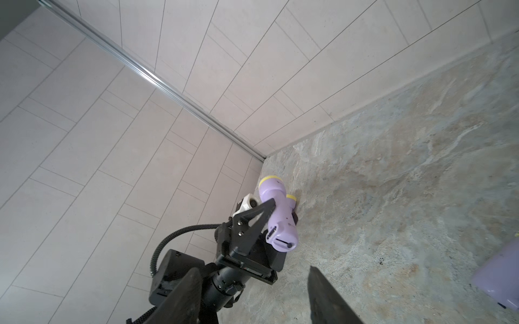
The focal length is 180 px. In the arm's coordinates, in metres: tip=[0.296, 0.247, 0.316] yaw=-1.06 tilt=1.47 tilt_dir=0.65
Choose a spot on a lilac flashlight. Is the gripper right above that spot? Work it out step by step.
Lilac flashlight: pixel (282, 238)
Spot straight below the gripper: below the picture
Gap right in the picture ≈ -0.060 m
Gap up in the picture ≈ 0.095 m
Picture right, in the arm's axes = (cos(yaw), sin(yaw)) = (cos(-1.06), sin(-1.06)) = (0.489, -0.872)
Picture up, in the arm's axes = (-sin(yaw), cos(yaw)) = (0.872, 0.489)
Move = gap right * picture right + gap up * picture up = -0.060 * (0.489, -0.872) + 0.095 * (0.872, 0.489) = (0.053, 0.099) m
Target = tip + move = (0.296, 0.247) + (0.053, 0.099) = (0.349, 0.346) m
Distance to move = sqrt(0.053^2 + 0.099^2) = 0.112 m
Lined up (within 0.02 m)? 0.112 >= 0.02, so no
